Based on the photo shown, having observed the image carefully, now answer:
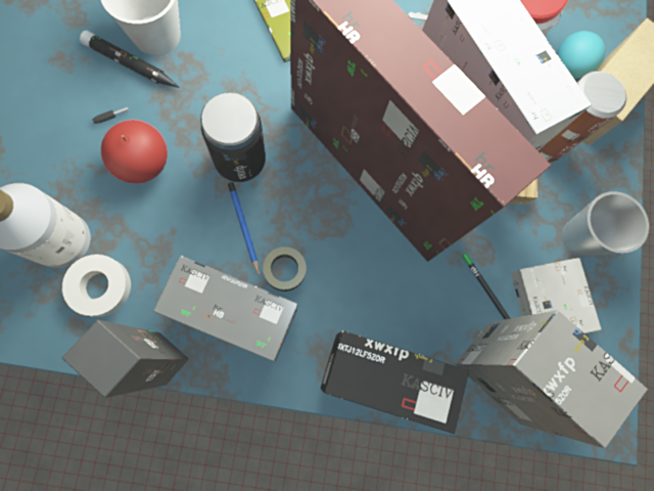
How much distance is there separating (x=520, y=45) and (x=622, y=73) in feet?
0.782

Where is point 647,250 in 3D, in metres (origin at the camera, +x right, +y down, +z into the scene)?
(0.991, 0.014, 1.588)

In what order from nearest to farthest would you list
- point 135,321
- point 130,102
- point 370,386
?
1. point 370,386
2. point 135,321
3. point 130,102

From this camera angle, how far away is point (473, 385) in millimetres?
590

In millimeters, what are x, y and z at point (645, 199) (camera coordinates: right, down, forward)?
(1007, -144, 1624)

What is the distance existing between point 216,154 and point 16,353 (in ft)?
1.018

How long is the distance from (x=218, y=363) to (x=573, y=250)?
17.36 inches

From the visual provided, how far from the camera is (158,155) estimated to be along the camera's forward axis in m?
0.575

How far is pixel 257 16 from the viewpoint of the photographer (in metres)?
0.674

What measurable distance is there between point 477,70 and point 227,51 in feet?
1.115

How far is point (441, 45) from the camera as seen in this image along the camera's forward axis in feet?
1.646

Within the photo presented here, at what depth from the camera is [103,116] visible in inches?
24.42

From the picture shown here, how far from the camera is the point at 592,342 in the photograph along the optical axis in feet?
1.450

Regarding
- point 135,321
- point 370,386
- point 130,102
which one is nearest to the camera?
point 370,386

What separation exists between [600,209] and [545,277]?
0.108m

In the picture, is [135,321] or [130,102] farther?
[130,102]

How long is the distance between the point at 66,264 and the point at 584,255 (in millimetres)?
604

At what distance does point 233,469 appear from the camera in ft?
4.509

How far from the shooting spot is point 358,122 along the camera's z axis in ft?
1.670

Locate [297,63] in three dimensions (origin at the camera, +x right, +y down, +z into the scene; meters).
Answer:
(-0.030, -0.189, 0.534)

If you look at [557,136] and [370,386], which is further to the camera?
[557,136]

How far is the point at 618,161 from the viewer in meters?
0.664

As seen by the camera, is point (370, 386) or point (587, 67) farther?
point (587, 67)
